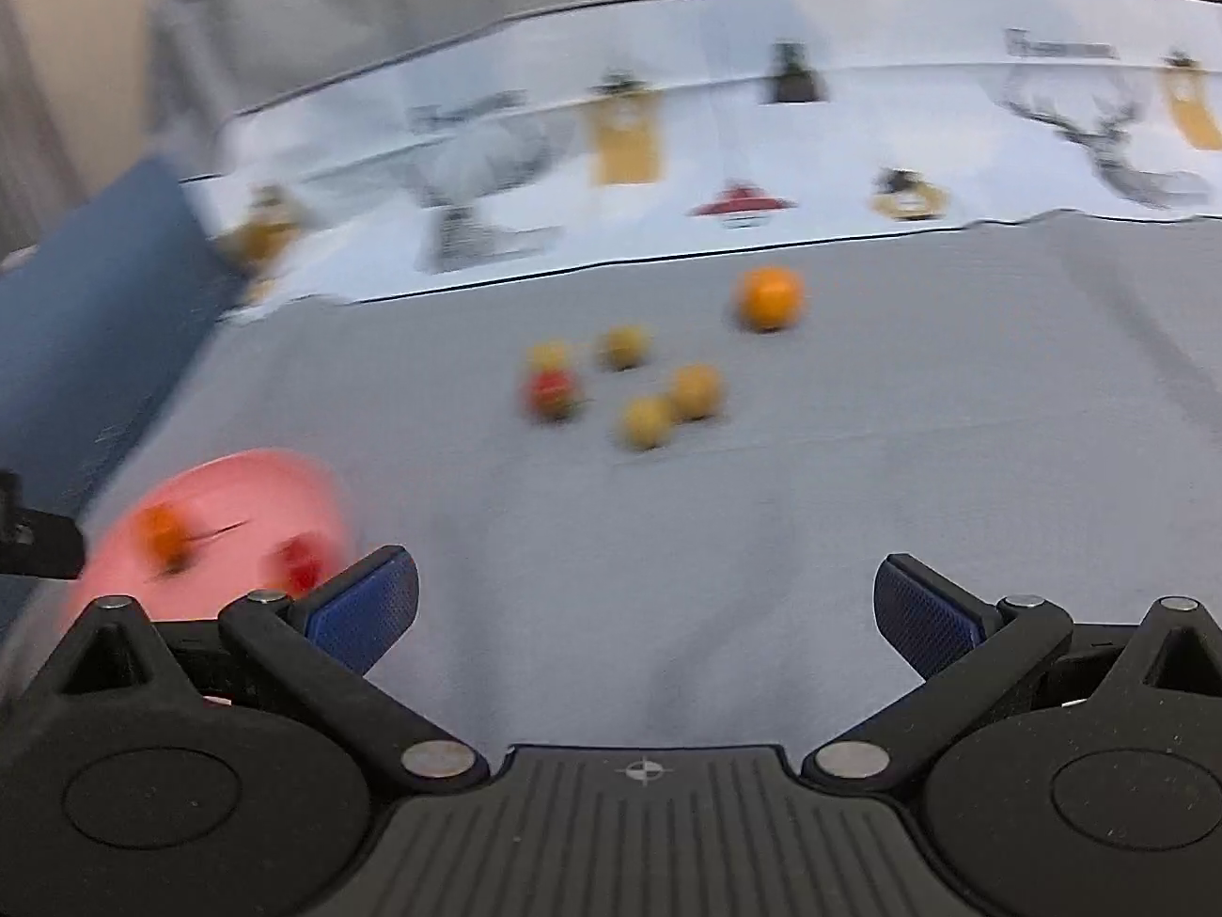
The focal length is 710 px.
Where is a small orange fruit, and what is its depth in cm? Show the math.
Location: (772, 297)
Edge pixels: (739, 299), (803, 299)
Apparent span = 803 - 739 = 64 px
Real span ≈ 4.0 cm
Depth = focal length · real span / apparent span = 710 · 4.0 / 64 = 44.4 cm
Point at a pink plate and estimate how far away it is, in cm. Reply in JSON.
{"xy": [275, 497], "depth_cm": 37.3}
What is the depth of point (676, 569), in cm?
31.1
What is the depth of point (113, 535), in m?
0.343
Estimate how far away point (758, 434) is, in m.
0.371
